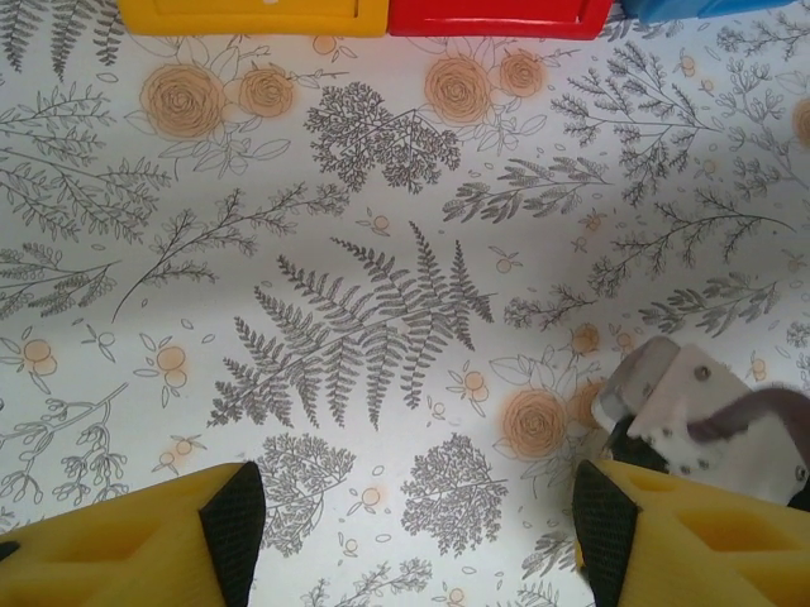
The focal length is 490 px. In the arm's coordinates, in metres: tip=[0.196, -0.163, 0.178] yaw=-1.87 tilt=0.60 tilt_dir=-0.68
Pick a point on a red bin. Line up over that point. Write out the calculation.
Red bin: pixel (575, 19)
Where the gripper would land: (337, 403)
Gap right in the picture ~ 0.124 m
Gap up in the picture ~ 0.204 m
Picture right, in the arm's axes = (cos(yaw), sin(yaw)) = (cos(-1.87), sin(-1.87)) = (-0.295, -0.956)
Picture up, in the arm's axes = (-sin(yaw), cos(yaw)) = (0.956, -0.295)
Move = gap right * picture right + gap up * picture up = 0.124 * (-0.295, -0.956) + 0.204 * (0.956, -0.295) = (0.158, -0.179) m
Target = tip + move = (0.196, -0.163) + (0.158, -0.179) = (0.354, -0.342) m
Distance to move = sqrt(0.158**2 + (-0.179)**2) = 0.239 m
Lined up before the move (within 0.02 m)? 0.239 >= 0.02, so no
